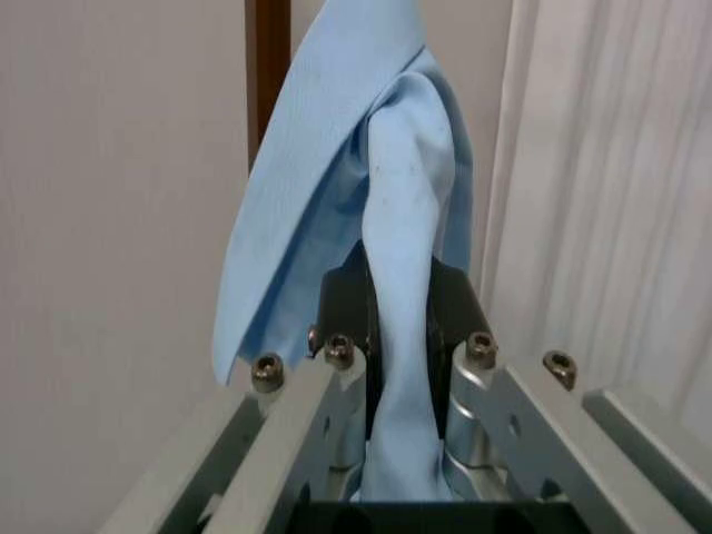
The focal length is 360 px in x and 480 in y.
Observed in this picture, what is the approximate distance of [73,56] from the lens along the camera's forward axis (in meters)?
0.429

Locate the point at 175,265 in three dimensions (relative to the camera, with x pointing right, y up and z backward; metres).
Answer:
(-0.249, 0.004, -0.507)

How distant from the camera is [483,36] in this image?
0.589 metres

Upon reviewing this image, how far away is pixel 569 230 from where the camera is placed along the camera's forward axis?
0.539 meters

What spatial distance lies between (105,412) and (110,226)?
206 mm

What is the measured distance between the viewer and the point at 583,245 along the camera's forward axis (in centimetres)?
52.5

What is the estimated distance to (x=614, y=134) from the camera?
0.478 meters

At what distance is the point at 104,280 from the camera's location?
0.482m

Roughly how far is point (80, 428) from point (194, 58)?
42.2cm

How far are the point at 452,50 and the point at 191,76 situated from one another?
0.395 metres

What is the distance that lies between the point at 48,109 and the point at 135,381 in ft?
0.937

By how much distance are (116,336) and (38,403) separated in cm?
11.9

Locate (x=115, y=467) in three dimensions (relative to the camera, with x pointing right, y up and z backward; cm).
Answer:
(-35.8, -22.6, -54.0)

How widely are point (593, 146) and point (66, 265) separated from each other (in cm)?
72.0

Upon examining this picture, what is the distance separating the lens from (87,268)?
1.551 ft

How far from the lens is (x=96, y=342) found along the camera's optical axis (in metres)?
0.494

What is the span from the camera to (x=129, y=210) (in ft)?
1.565

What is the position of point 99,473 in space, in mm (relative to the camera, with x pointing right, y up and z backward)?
(-378, -229, -534)
